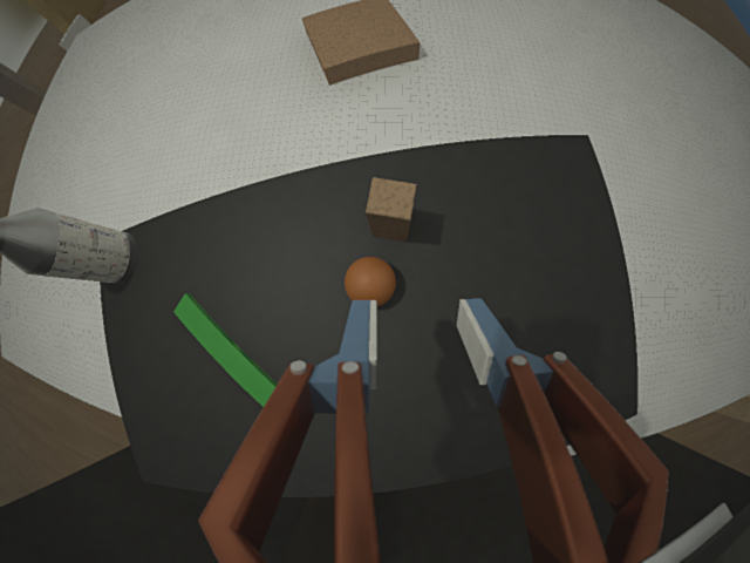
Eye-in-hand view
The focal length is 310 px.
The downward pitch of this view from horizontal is 85°.
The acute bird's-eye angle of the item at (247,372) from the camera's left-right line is 40°.
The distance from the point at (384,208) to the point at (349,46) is 0.20 meters.
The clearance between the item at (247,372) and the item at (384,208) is 0.16 meters.
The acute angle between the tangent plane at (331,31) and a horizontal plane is 0°.
